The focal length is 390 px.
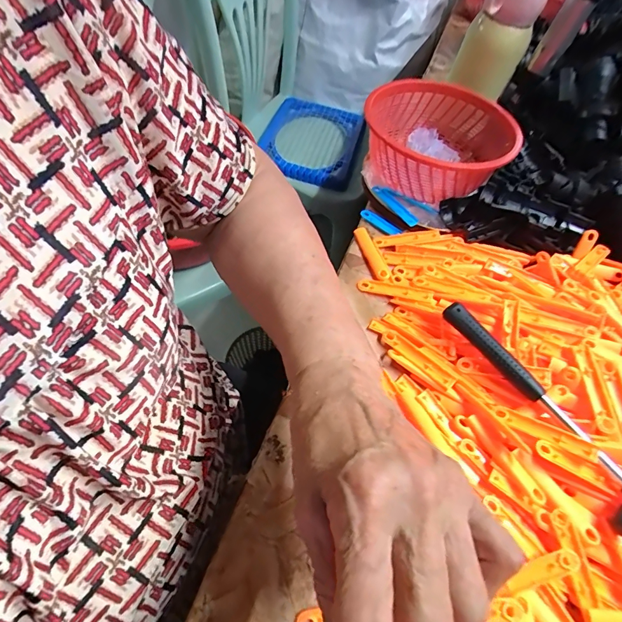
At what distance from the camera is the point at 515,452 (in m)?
0.31

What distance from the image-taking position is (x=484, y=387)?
0.35 m

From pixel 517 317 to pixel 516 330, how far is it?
0.52 inches

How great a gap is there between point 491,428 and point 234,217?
0.27m

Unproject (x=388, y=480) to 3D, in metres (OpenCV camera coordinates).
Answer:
(0.031, 0.068, 0.158)

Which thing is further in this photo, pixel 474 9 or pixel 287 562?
pixel 474 9

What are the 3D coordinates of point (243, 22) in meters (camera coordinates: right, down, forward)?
(-0.149, -0.641, 0.873)

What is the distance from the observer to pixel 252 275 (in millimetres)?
290

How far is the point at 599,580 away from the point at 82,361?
37.0 centimetres

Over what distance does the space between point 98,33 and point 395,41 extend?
1.05 metres

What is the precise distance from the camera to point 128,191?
21.4 cm

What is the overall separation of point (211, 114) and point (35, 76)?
0.12 metres

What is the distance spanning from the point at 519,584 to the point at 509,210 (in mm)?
345

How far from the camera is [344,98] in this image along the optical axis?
43.27 inches

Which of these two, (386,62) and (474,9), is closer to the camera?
(474,9)

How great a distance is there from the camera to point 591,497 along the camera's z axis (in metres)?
0.30

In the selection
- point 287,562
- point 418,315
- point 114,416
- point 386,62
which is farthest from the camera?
point 386,62

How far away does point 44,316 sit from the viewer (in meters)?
0.17

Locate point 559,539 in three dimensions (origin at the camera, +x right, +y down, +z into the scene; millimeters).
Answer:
(177, 162, 278)

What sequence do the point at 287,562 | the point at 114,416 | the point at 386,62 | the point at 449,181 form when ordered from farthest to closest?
the point at 386,62, the point at 449,181, the point at 287,562, the point at 114,416

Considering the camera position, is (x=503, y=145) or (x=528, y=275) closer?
(x=528, y=275)

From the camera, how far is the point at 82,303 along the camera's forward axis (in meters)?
0.19

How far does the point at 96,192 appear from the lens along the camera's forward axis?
0.20 metres
